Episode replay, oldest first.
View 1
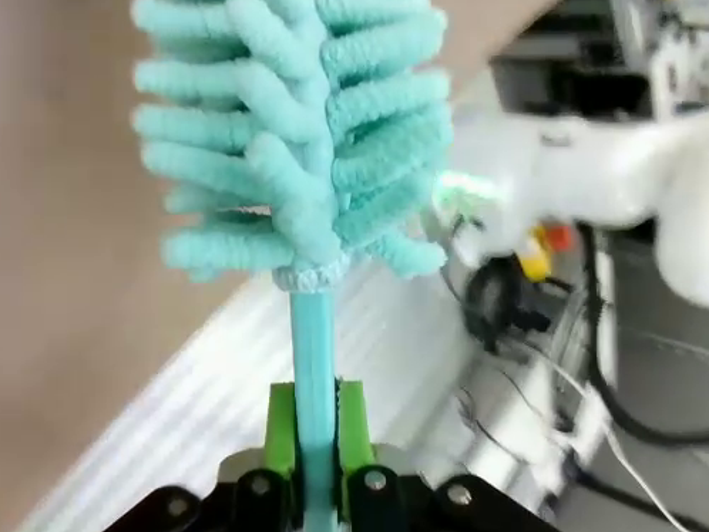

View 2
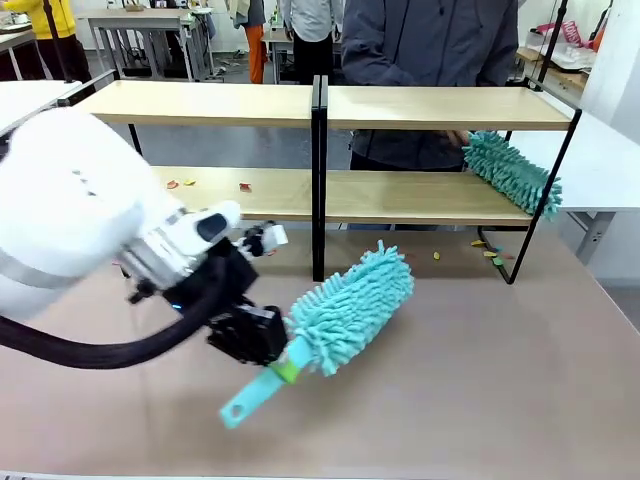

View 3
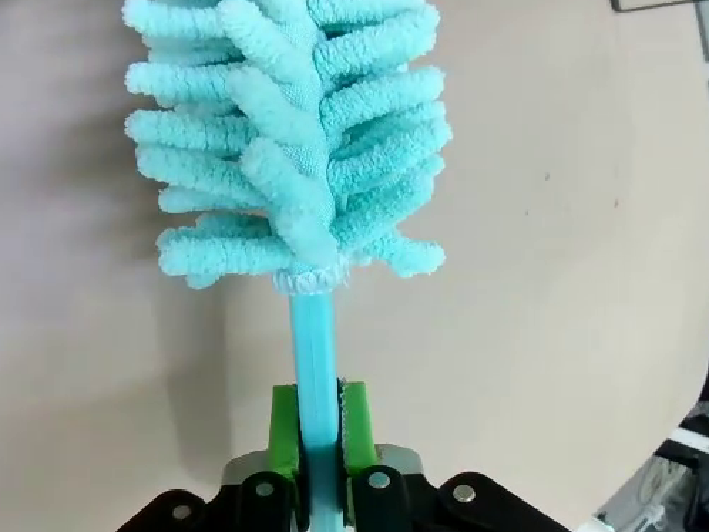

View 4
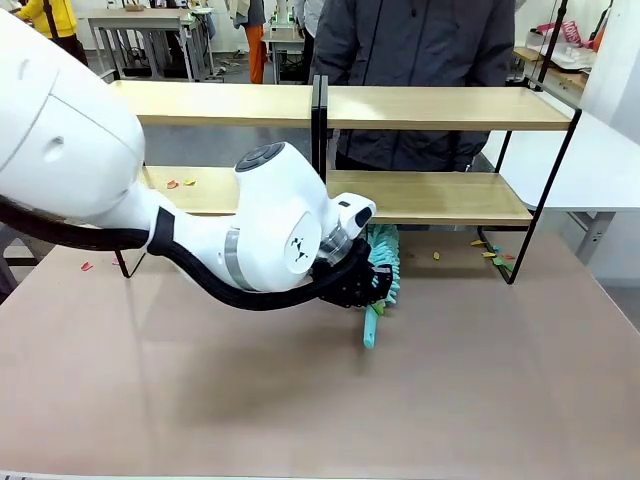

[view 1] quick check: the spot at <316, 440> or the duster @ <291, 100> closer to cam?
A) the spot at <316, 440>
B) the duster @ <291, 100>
B) the duster @ <291, 100>
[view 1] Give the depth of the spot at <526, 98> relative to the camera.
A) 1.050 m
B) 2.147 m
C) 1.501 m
B) 2.147 m
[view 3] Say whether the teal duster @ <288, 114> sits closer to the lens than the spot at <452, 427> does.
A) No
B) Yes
B) Yes
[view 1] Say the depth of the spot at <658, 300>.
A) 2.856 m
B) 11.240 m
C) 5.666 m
A) 2.856 m
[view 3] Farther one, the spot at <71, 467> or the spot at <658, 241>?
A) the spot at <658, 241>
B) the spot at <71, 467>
A) the spot at <658, 241>
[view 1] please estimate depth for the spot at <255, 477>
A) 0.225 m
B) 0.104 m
B) 0.104 m
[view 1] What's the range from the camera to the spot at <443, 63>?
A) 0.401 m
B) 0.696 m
A) 0.401 m
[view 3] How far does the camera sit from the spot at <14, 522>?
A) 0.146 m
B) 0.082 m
A) 0.146 m
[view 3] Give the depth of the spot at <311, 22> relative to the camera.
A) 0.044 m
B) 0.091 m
B) 0.091 m
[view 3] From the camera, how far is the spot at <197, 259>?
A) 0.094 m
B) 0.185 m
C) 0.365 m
A) 0.094 m
